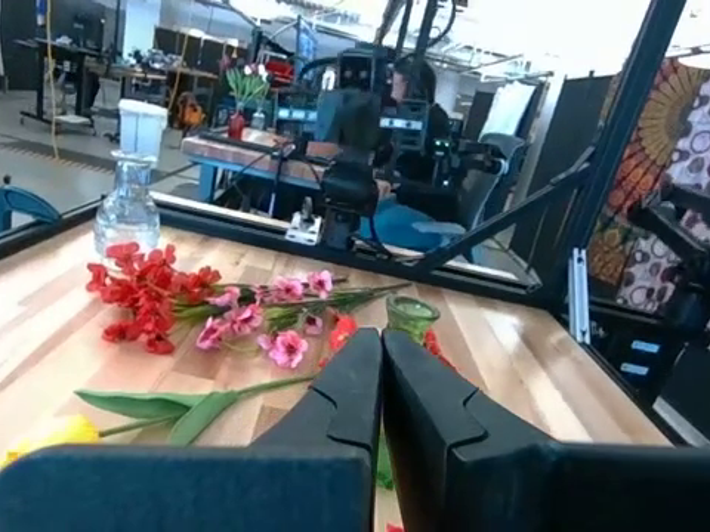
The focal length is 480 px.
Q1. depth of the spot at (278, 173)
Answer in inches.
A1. around 69.6 inches

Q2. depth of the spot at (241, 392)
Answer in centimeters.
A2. around 39.6 centimeters

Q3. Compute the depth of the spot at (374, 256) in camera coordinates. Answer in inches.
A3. around 31.6 inches

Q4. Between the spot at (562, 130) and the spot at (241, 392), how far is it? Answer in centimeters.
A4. around 430.3 centimeters

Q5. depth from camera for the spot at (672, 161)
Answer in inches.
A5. around 130.8 inches

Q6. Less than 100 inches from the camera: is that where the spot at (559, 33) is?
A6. no

